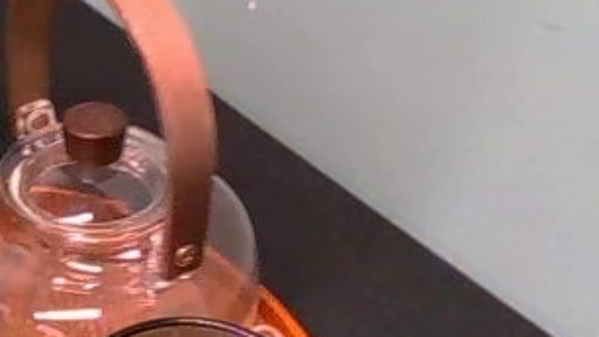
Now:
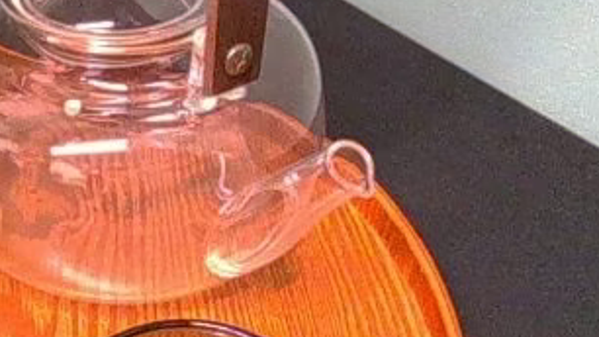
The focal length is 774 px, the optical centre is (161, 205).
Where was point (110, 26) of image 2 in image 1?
[89, 219]
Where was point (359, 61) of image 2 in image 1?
[298, 207]
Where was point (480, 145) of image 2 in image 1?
[393, 289]
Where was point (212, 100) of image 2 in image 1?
[166, 283]
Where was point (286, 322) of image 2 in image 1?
out of view
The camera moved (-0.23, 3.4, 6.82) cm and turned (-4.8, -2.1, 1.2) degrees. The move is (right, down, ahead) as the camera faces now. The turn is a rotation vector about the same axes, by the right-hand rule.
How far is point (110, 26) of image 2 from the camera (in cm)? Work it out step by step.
Same point in image 1: (89, 219)
Lens distortion: small
With the camera's turn undone = (89, 219) rotated by (4.8, 2.1, -1.2) degrees = (117, 155)
Shift in y = 155 - 26 = 129 px
Pixels from centre = 155 - 205 = -50 px
Depth = (focal length * move down - pixels from centre * move ahead) / shift = (774 * 3.4 - (-50) * 6.82) / 129 = (2631.6 - (-341)) / 129 = 2972.6 / 129 = 23.0 cm
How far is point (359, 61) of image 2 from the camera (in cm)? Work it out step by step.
Same point in image 1: (298, 207)
Lens distortion: small
With the camera's turn undone = (298, 207) rotated by (4.8, 2.1, -1.2) degrees = (327, 139)
Shift in y = 139 - 61 = 78 px
Pixels from centre = 139 - 205 = -66 px
Depth = (focal length * move down - pixels from centre * move ahead) / shift = (774 * 3.4 - (-66) * 6.82) / 78 = (2631.6 - (-450.12)) / 78 = 3081.72 / 78 = 39.5 cm
